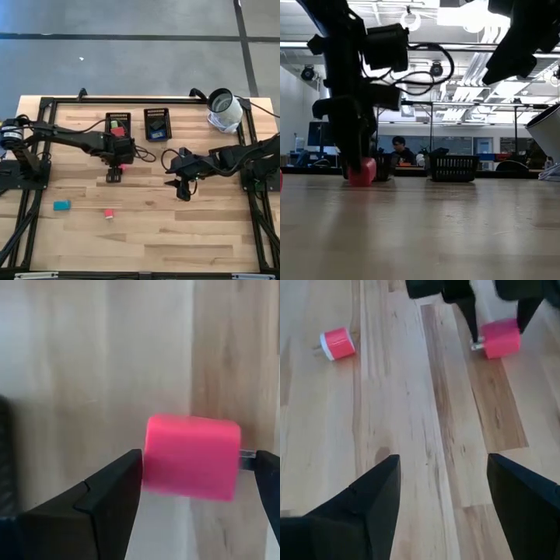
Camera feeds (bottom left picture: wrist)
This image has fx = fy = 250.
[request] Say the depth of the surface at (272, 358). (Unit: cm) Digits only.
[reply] 11.8
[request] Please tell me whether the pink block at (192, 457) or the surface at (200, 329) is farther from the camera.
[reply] surface at (200, 329)
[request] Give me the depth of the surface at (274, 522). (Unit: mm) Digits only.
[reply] 84
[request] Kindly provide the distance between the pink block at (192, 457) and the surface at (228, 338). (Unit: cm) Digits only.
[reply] 6.4
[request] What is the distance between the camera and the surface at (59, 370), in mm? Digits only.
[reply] 140
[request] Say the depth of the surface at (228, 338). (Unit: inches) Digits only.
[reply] 4.8
